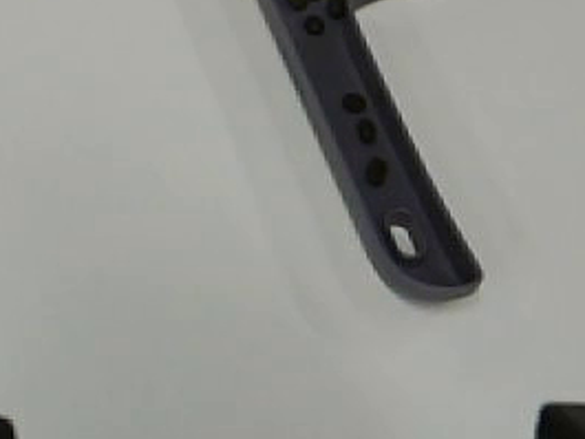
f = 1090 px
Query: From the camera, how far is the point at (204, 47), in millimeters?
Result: 431 millimeters or so.
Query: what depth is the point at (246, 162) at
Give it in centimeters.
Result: Looks like 40.1 centimeters.
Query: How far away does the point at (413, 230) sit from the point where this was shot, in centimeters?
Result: About 37.3 centimeters from the camera.
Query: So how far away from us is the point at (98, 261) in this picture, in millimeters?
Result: The camera is 385 millimeters from the point at (98, 261).
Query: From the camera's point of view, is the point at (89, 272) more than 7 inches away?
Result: yes
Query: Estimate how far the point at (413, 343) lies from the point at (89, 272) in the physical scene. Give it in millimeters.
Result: I get 117 millimeters.
